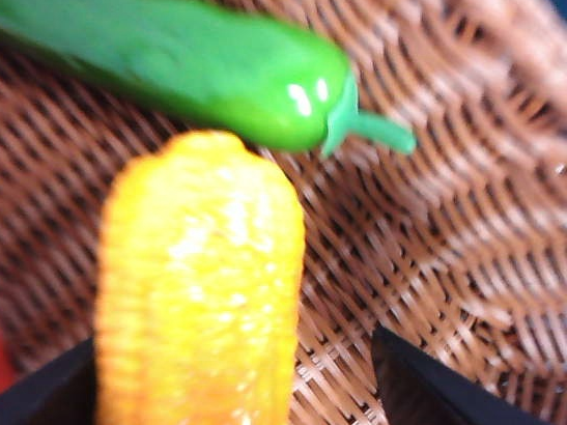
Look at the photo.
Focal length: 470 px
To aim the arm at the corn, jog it 1.0 centimetres left and 2.3 centimetres up.
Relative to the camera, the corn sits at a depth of 9.2 centimetres.
